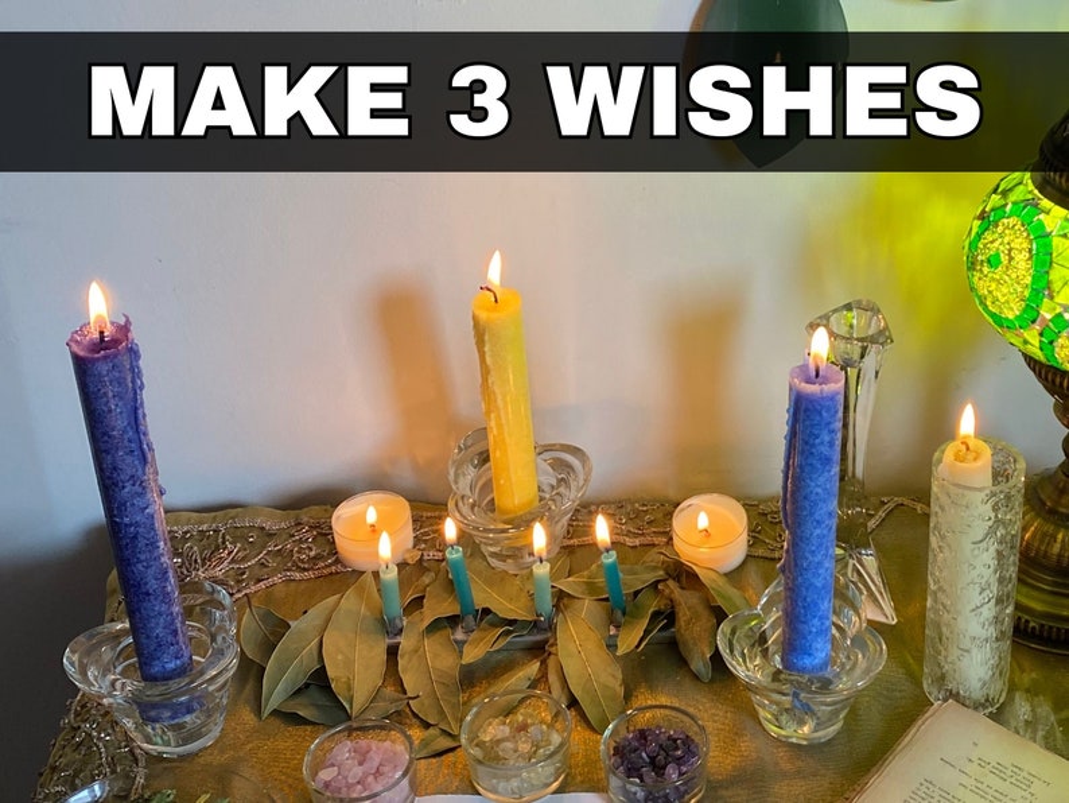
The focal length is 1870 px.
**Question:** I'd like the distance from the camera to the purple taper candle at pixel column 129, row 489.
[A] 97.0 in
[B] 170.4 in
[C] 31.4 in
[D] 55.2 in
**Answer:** C

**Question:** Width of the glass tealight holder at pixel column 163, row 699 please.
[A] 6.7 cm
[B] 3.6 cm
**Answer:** A

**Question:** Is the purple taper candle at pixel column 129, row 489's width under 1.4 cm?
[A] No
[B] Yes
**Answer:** A

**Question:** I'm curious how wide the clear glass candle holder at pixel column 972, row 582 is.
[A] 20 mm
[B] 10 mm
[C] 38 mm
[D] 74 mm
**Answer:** C

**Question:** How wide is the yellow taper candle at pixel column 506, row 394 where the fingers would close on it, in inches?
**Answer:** 0.9 in

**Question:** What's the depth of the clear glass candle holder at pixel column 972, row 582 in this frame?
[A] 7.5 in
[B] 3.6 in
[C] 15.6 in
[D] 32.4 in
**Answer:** D

